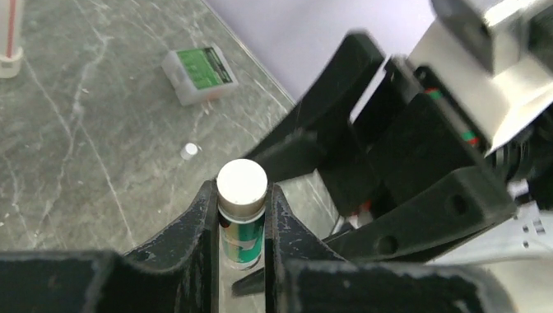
How far is the surface at 2,239 from where the picture was taken in cm?
Around 37.0cm

how far apart the surface at 299,136 and the surface at 2,239
In cm, please.
Around 37.4cm

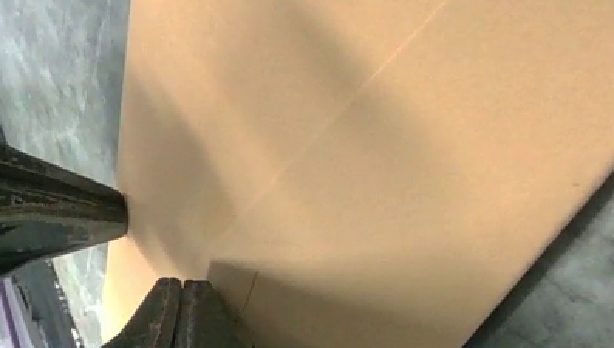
How far is the surface at 501,184 from where the picture was taken in cm?
Around 7.6cm

how far apart the surface at 361,161 and the surface at 407,13
In cm, please.
Around 2.2cm

